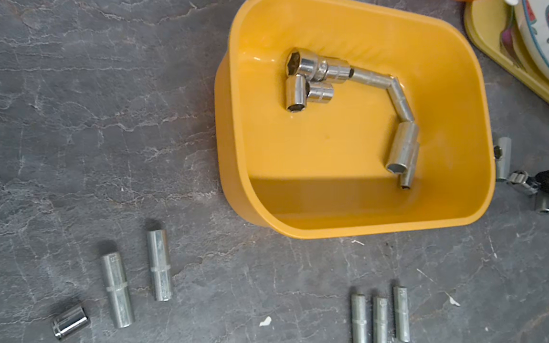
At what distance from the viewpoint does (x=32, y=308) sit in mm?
177

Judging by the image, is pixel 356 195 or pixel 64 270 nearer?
pixel 64 270

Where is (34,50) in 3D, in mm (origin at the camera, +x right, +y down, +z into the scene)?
(-171, -82, 204)

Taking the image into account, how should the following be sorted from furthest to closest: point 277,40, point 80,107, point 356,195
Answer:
point 356,195 > point 277,40 > point 80,107

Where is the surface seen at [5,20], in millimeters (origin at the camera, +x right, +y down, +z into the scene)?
(-187, -101, 198)

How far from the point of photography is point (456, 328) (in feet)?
1.224

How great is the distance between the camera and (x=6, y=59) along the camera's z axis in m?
0.194

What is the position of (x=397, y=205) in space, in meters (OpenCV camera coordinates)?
(0.117, 0.033, 0.352)

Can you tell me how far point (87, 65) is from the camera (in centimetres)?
22.2

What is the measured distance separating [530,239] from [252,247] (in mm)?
375

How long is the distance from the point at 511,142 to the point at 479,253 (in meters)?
0.128

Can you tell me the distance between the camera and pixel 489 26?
0.481m

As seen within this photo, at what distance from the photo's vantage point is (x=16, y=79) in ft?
0.641

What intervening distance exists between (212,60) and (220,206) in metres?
0.118

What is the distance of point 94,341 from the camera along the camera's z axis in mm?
193

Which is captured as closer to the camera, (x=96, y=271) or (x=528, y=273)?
(x=96, y=271)

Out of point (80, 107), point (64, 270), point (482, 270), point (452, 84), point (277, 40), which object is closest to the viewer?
point (64, 270)

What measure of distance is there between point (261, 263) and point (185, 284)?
68 mm

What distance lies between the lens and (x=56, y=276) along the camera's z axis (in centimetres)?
18.7

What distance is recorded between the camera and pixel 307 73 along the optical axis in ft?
0.983

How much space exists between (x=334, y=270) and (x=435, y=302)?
0.130m

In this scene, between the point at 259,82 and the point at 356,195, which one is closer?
the point at 259,82

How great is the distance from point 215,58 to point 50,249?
19.3 cm
